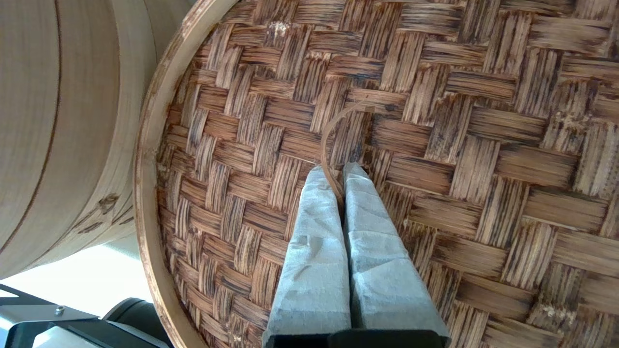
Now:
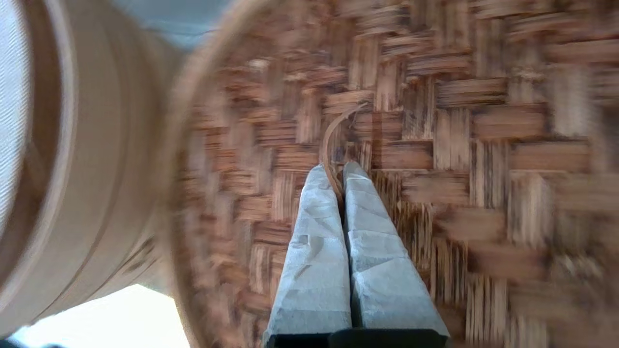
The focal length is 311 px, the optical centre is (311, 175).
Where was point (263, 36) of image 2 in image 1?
out of view
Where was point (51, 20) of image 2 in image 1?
out of view
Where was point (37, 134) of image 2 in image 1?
out of view
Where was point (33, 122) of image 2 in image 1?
out of view
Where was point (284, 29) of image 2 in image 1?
out of view
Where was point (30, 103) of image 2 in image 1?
out of view
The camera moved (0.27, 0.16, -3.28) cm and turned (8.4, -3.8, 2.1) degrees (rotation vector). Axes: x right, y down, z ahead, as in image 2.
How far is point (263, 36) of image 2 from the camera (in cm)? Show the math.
Same point in image 1: out of view, so can't triangulate
Depth by eye ≈ 16.7 cm
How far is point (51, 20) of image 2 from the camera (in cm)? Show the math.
Same point in image 1: out of view, so can't triangulate
Depth by eye ≈ 16.4 cm
